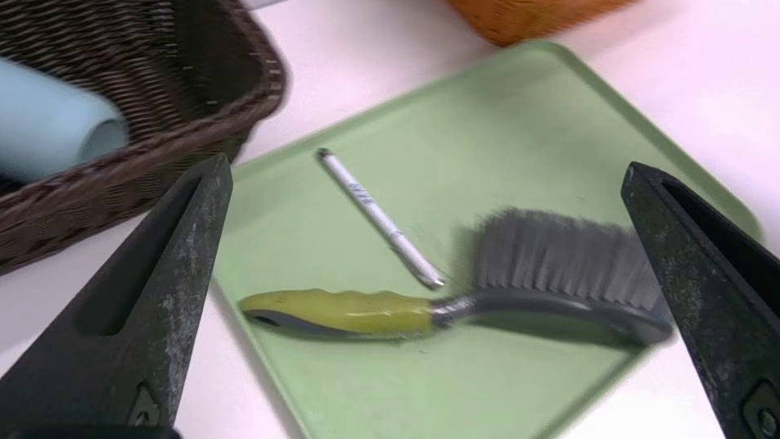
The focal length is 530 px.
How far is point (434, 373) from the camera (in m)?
0.330
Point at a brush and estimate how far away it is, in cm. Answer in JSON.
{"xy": [565, 269], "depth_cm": 33.7}
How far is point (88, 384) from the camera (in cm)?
6.5
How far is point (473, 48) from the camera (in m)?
0.508
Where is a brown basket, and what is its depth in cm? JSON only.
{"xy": [103, 5], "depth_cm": 39.2}
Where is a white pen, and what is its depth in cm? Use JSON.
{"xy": [423, 269], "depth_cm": 36.1}
